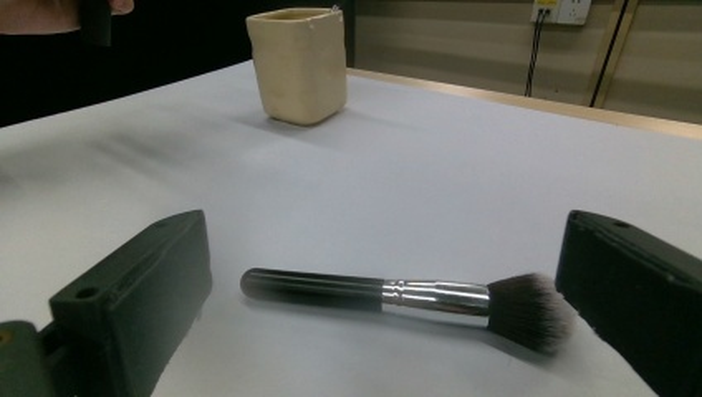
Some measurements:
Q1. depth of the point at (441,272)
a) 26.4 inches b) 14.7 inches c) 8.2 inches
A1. c

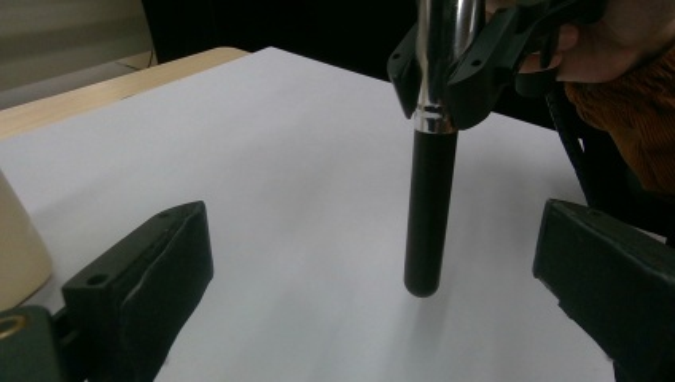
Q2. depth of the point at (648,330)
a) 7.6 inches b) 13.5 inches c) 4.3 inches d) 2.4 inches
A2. d

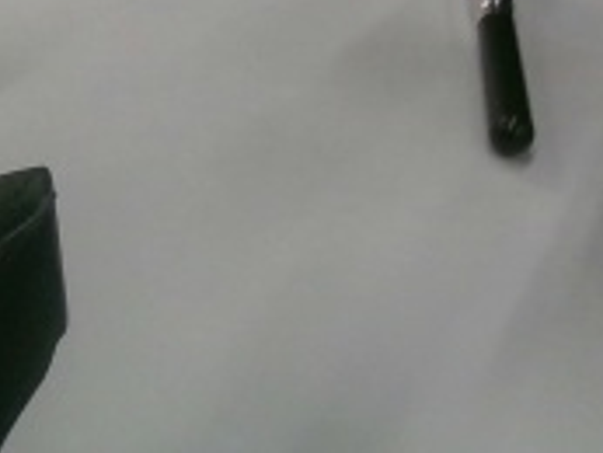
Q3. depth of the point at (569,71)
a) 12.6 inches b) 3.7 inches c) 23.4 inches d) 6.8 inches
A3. a

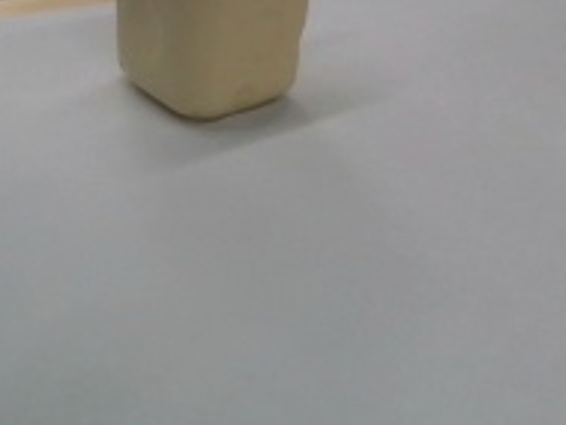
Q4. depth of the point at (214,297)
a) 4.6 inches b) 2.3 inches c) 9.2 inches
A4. c

